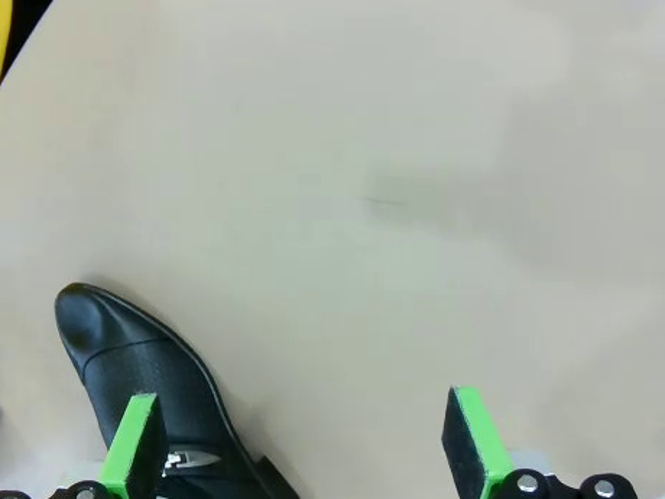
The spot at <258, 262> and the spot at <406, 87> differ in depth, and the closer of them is the spot at <406, 87>.
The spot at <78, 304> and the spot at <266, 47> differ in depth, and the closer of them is the spot at <266, 47>.
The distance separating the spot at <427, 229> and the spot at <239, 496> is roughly 219 mm.
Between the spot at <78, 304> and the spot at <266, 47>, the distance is 237 mm.
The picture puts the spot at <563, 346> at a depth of 306 mm.
